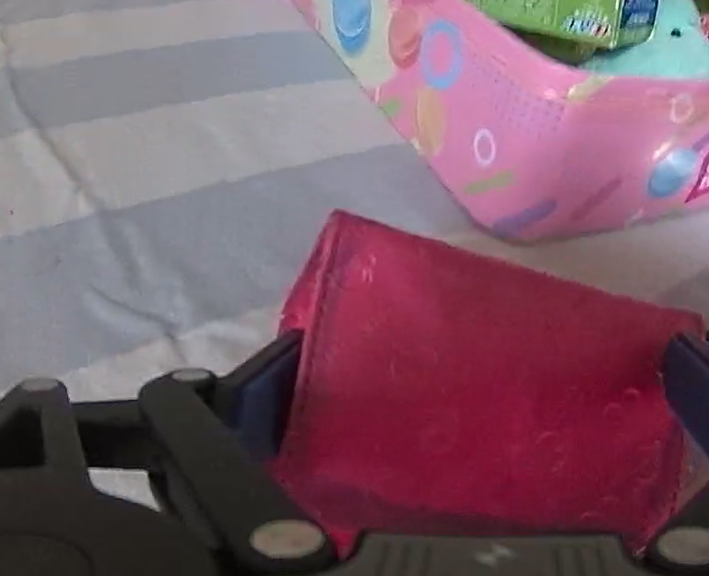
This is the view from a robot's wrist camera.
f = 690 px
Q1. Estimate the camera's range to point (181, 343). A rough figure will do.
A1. Around 19 centimetres

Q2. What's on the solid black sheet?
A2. The sheet isn't black; it's striped grey and white.

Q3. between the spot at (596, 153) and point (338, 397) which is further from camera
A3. The spot at (596, 153)

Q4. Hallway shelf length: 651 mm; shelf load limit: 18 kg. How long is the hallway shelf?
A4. 651 mm

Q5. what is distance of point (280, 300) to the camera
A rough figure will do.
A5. Around 21 centimetres

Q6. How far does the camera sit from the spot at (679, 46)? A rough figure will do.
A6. Around 30 centimetres

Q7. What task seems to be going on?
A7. The gripper seems to be picking up or moving a red pouch-like item near a pink container.

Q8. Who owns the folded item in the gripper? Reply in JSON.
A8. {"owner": null, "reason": "can't tell from the photo"}

